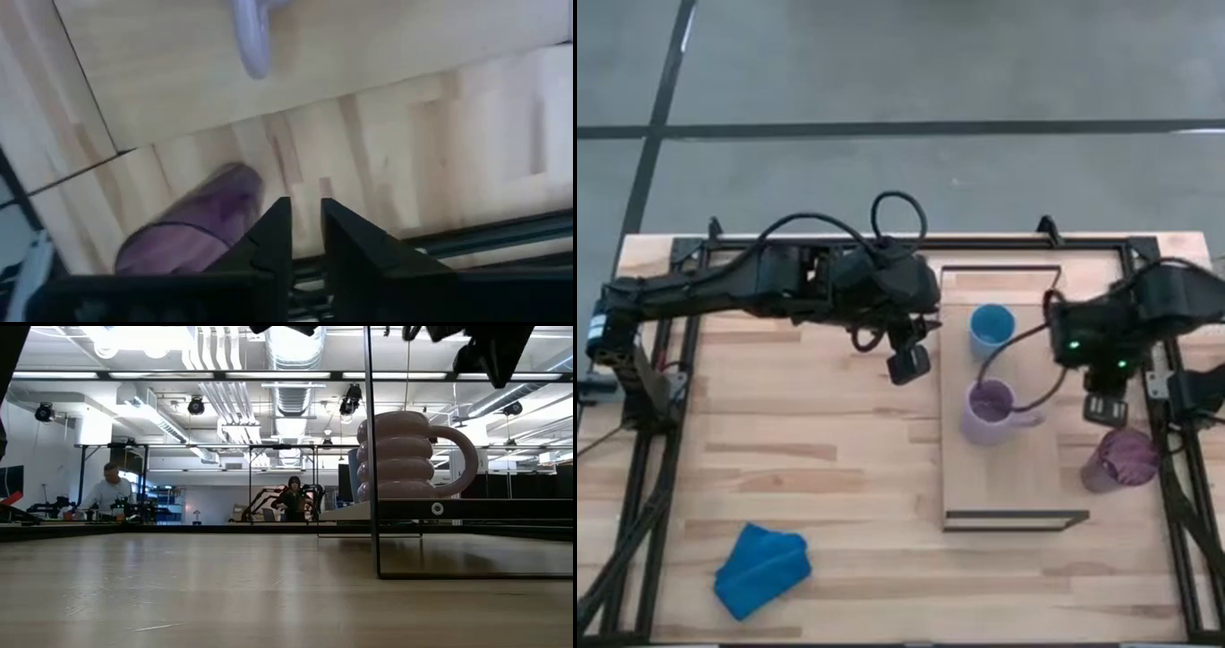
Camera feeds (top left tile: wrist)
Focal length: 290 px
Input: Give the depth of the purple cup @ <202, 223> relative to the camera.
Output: 0.176 meters.
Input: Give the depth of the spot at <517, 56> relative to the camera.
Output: 0.268 meters.
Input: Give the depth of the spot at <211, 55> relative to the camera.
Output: 0.254 meters.
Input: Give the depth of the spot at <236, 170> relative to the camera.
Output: 0.304 meters.
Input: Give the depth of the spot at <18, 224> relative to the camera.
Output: 0.364 meters.
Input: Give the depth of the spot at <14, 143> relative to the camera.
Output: 0.332 meters.
